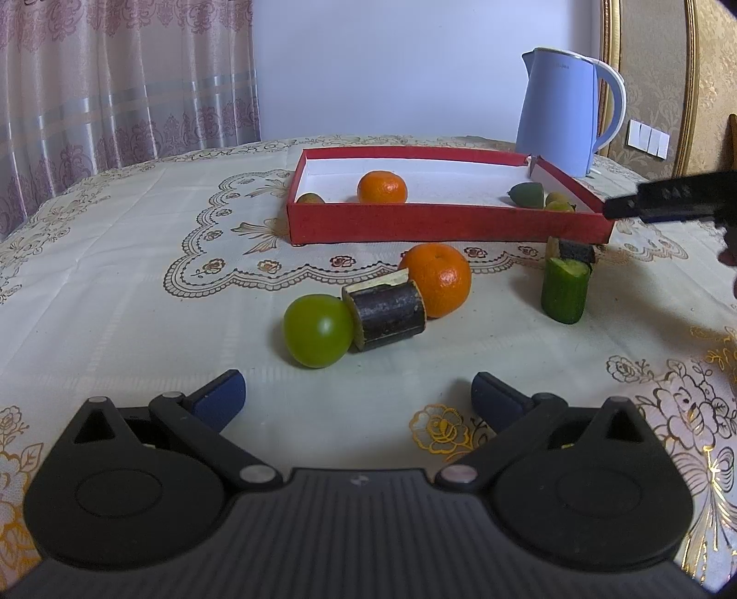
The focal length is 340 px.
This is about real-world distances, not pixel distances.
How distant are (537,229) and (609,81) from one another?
43.4 cm

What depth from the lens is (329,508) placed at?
51mm

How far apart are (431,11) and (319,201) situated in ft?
3.377

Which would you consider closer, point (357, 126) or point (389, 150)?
point (389, 150)

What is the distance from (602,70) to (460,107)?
2.209 feet

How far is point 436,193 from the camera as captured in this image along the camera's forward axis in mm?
349

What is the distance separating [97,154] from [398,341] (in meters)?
0.891

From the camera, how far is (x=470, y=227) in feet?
0.843

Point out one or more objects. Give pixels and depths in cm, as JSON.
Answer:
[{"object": "red tray", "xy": [414, 224], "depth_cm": 25.3}, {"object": "green fruit", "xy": [317, 330], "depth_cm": 14.7}, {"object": "patterned tablecloth", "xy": [115, 276], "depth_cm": 22.4}]

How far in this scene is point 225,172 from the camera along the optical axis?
0.431 m

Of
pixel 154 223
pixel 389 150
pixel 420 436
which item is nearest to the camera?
pixel 420 436

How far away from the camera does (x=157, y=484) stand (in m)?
0.050

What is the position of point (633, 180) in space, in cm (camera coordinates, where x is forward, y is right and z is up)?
(55.7, 61.1, 24.9)

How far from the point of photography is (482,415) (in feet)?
0.400

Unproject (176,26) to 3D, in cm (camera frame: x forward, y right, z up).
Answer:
(66.5, -53.8, 77.9)

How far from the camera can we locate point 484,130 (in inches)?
40.67

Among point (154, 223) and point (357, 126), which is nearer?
point (154, 223)

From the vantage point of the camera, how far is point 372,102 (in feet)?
3.469
